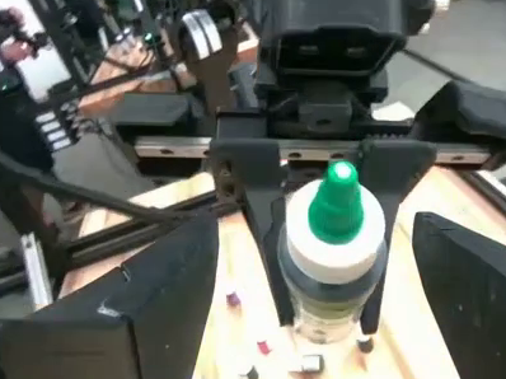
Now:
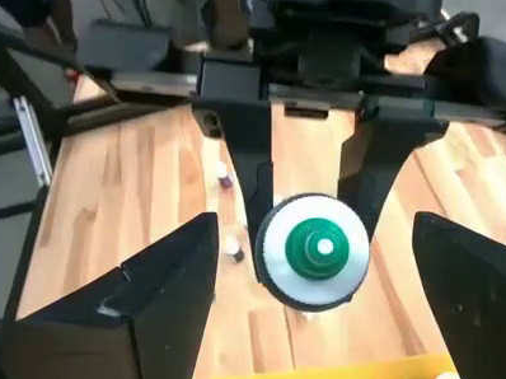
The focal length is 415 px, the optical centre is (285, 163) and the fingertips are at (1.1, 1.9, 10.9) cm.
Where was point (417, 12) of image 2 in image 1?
[391, 32]
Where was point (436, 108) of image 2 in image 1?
[424, 141]
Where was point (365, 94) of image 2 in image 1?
[360, 142]
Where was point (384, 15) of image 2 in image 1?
[364, 44]
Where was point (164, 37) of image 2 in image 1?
[184, 99]
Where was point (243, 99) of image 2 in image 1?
[255, 141]
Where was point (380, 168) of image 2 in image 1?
[383, 196]
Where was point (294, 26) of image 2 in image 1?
[291, 81]
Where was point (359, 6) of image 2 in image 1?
[344, 34]
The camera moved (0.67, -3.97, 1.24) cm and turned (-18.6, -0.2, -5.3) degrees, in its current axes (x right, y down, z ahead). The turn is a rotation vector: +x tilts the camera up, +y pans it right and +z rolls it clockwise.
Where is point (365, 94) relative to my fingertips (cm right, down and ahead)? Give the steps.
In image 1: (360, 142)
Lens distortion: small
Without the rotation = (360, 142) rotated by (18.6, 0.2, 5.3) degrees = (375, 8)
Shift in y = 8 - 94 = -86 px
Pixels from centre = 8 - 163 = -155 px
Depth = (focal length · move down - pixels from centre · move ahead) / shift = (415 · (-3.97) - (-155) · 1.24) / (-86) = (-1647.55 - (-192.2)) / (-86) = -1455.35 / (-86) = 16.9 cm
Right of the camera = (x - centre x) · depth / focal length = (365 - 285) · 16.9 / 415 = 3.3 cm
Down from the camera = (y - centre y) · depth / focal length = (94 - 163) · 16.9 / 415 = -2.8 cm
Offset = (right, down, depth) - fingertips = (3.3, -2.8, 16.9) - (1.1, 1.9, 10.9) = (2.2, -4.7, 6.0) cm
If I closed now, would that point be between the fingertips? no
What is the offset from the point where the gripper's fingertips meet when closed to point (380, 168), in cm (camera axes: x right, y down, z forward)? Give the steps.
In image 1: (383, 196)
Lens distortion: small
Without the rotation = (383, 196) rotated by (18.6, 0.2, 5.3) degrees = (390, 69)
Shift in y = 69 - 168 = -99 px
Pixels from centre = 69 - 163 = -94 px
Depth = (focal length · move down - pixels from centre · move ahead) / shift = (415 · (-3.97) - (-94) · 1.24) / (-99) = (-1647.55 - (-116.56)) / (-99) = -1530.99 / (-99) = 15.5 cm
Right of the camera = (x - centre x) · depth / focal length = (380 - 285) · 15.5 / 415 = 3.5 cm
Down from the camera = (y - centre y) · depth / focal length = (168 - 163) · 15.5 / 415 = 0.2 cm
Offset = (right, down, depth) - fingertips = (3.5, 0.2, 15.5) - (1.1, 1.9, 10.9) = (2.4, -1.7, 4.6) cm
If I closed now, would that point be between the fingertips? no
